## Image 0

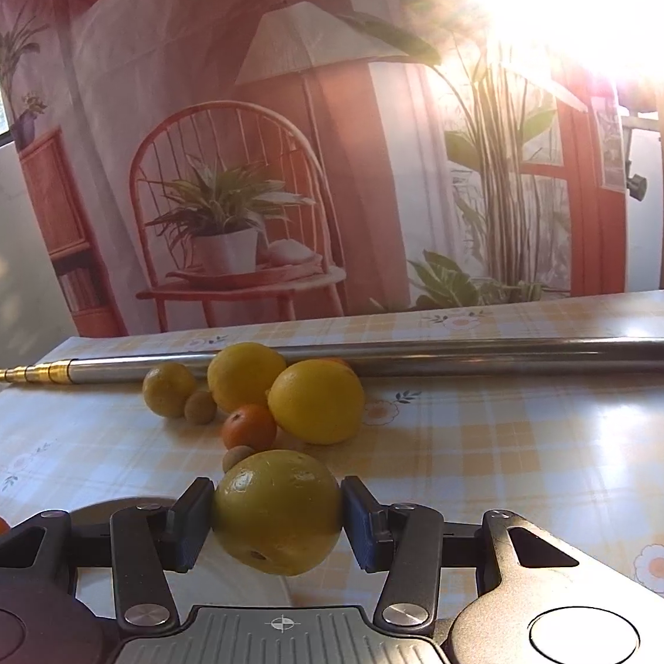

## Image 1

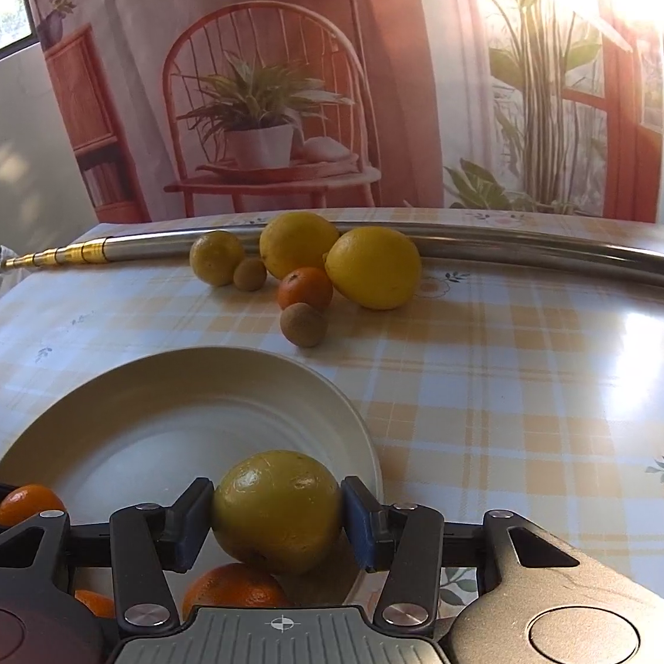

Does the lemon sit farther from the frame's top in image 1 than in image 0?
no
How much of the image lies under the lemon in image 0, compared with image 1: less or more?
less
